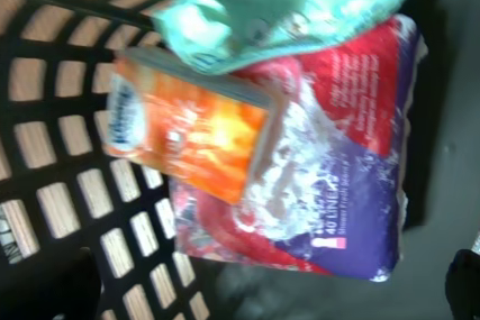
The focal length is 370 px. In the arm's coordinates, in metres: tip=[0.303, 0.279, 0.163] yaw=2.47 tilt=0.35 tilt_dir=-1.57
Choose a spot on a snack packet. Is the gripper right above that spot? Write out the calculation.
Snack packet: pixel (315, 222)
Going straight down, the gripper lands at: (307, 180)
Gap right in the picture: about 0.005 m
Gap up in the picture: about -0.022 m
Picture right, in the arm's axes = (cos(yaw), sin(yaw)) = (cos(2.47), sin(2.47)) = (-0.783, 0.622)
Picture up, in the arm's axes = (-sin(yaw), cos(yaw)) = (-0.622, -0.783)
Move = gap right * picture right + gap up * picture up = 0.005 * (-0.783, 0.622) + (-0.022) * (-0.622, -0.783) = (0.010, 0.020) m
New position = tip + move = (0.303, 0.279) + (0.010, 0.020) = (0.313, 0.299) m
Length of the move = sqrt(0.010^2 + 0.020^2) = 0.022 m
Lined up (within 0.02 m)? 0.022 >= 0.02, so no
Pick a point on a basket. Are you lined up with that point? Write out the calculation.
Basket: pixel (35, 3)
Going straight down, the gripper lands at: (307, 180)
Gap right in the picture: about -0.104 m
Gap up in the picture: about 0.076 m
Picture right, in the arm's axes = (cos(yaw), sin(yaw)) = (cos(2.47), sin(2.47)) = (-0.783, 0.622)
Picture up, in the arm's axes = (-sin(yaw), cos(yaw)) = (-0.622, -0.783)
Move = gap right * picture right + gap up * picture up = -0.104 * (-0.783, 0.622) + 0.076 * (-0.622, -0.783) = (0.034, -0.124) m
New position = tip + move = (0.303, 0.279) + (0.034, -0.124) = (0.337, 0.155) m
Length of the move = sqrt(0.034^2 + (-0.124)^2) = 0.129 m
Lined up (within 0.02 m)? 0.129 >= 0.02, so no
